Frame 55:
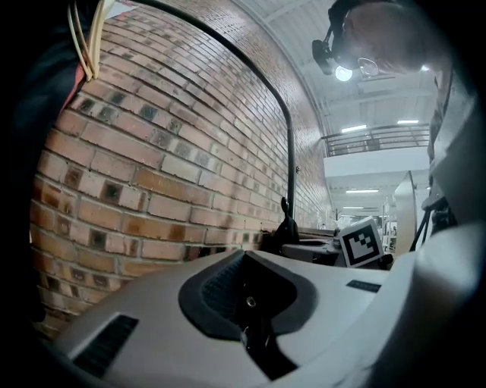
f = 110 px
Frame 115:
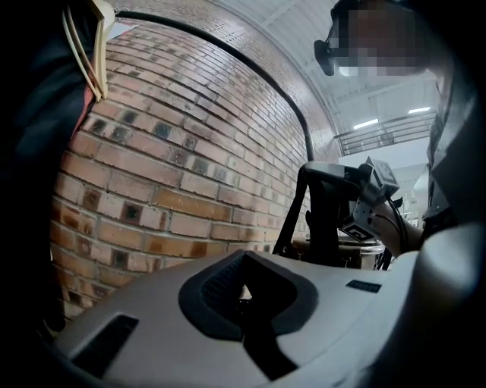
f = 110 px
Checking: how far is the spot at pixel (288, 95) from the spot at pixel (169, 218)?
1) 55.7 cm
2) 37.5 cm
1

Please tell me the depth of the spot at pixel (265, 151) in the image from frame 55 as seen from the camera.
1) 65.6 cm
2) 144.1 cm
1

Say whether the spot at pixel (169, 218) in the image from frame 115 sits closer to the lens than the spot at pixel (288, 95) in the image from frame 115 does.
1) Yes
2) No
1

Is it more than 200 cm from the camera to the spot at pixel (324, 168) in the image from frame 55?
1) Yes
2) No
1

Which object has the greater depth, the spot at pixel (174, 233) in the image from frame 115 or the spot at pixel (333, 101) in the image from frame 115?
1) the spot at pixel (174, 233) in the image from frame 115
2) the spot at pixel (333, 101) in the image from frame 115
2

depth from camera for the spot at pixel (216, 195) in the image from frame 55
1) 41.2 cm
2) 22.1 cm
1

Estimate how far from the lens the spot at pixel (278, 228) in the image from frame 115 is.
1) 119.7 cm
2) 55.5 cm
2

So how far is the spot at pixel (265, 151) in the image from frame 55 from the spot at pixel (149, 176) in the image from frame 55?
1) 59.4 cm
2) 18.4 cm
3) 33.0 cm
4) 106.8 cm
1

